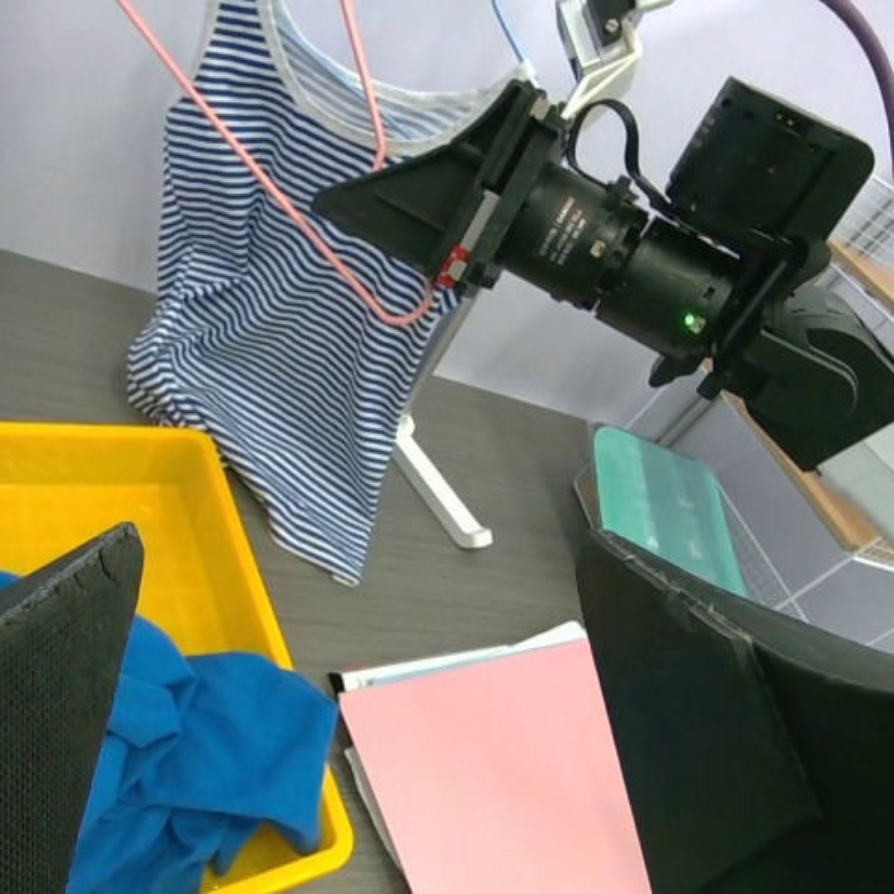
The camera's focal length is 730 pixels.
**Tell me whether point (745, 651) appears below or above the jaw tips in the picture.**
Below.

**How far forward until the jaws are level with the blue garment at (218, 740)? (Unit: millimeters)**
Roughly 74 millimeters.

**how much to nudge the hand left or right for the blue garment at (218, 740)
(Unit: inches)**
Left 4.0 inches.

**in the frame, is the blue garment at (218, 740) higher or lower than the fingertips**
Lower.

